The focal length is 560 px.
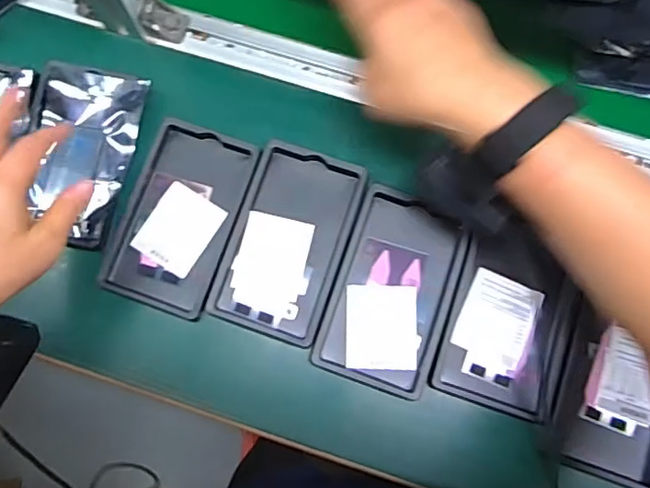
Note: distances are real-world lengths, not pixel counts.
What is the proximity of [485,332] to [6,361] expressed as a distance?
1.203 ft

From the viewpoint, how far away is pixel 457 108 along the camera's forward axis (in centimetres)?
35.4

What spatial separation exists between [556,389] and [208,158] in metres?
0.346

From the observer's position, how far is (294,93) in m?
0.507

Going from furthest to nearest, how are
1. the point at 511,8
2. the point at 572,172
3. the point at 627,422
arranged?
the point at 511,8, the point at 627,422, the point at 572,172

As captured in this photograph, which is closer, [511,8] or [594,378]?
[594,378]

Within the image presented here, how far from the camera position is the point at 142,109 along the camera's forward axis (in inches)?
18.74

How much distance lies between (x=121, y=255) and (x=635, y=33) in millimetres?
493

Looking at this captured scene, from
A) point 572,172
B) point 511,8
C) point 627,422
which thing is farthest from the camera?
point 511,8

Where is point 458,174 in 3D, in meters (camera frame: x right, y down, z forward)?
(0.090, -0.047, 0.383)

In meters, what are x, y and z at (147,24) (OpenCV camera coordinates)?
(-0.163, -0.201, 0.499)

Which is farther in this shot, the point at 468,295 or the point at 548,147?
the point at 468,295

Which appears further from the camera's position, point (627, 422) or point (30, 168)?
point (627, 422)

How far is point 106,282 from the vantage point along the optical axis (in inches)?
18.03

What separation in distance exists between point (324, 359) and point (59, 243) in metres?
0.221

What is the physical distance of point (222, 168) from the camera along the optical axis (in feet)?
1.613

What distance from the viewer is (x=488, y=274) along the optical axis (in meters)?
0.478

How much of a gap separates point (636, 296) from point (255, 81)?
13.90 inches

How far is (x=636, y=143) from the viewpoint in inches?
20.01

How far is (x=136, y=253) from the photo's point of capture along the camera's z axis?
1.529ft

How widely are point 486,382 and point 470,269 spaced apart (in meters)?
0.092

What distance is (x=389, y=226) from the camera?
47.8cm

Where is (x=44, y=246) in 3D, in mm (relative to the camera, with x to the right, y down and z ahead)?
(-182, 1, 349)
